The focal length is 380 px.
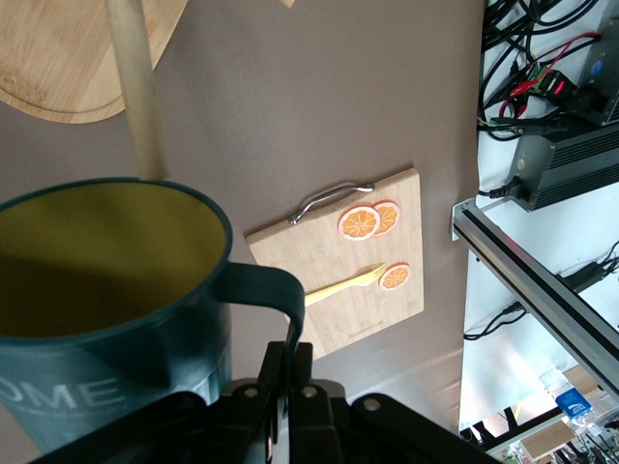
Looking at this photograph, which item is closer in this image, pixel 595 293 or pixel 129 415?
pixel 129 415

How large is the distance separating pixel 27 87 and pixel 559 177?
0.630 metres

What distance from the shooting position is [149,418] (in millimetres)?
104

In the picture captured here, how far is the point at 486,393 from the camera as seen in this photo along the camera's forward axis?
49.06 inches

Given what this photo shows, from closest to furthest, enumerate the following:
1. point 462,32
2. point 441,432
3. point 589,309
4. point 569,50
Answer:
point 441,432 < point 462,32 < point 589,309 < point 569,50

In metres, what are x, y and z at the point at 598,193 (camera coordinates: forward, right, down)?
(0.709, 0.546, -0.081)

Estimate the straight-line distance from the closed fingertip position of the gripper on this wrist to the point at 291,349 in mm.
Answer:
36

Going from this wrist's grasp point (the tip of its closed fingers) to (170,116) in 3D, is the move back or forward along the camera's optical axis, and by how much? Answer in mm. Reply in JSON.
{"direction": "forward", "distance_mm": 189}

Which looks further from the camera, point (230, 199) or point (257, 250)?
point (257, 250)

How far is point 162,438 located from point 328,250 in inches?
16.76

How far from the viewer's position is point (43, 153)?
336 millimetres

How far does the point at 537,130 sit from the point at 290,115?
12.75 inches

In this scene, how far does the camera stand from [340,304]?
609 mm

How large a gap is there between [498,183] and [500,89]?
16.0 cm

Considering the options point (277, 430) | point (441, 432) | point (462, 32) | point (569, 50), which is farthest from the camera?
point (569, 50)

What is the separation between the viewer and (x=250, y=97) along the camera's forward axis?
0.368 m

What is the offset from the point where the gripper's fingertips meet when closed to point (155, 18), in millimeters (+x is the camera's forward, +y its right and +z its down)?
(129, -114, -234)

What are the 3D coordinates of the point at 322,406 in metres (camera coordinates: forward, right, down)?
(0.111, 0.003, 0.051)

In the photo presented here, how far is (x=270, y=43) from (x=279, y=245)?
234 millimetres

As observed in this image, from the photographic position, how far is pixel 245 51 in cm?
33.9

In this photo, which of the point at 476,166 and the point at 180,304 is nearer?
the point at 180,304

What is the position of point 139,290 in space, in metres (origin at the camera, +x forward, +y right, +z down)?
(0.164, -0.076, 0.024)

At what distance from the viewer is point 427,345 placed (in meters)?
0.853

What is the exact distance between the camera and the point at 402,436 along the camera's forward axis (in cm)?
9.7

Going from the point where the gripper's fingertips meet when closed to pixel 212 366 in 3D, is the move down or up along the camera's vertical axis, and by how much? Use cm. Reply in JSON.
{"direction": "up", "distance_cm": 1.9}

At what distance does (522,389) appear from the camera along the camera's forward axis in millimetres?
1363
